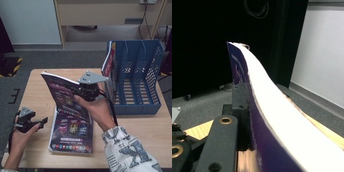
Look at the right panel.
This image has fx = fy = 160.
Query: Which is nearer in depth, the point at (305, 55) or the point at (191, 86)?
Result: point at (191, 86)
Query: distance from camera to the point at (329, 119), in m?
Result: 1.51
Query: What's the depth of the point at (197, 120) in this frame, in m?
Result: 1.30
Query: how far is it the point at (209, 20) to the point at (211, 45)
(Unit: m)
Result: 0.21
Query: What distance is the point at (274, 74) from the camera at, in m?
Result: 1.64
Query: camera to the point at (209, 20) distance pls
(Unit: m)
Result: 1.18
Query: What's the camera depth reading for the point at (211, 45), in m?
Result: 1.31
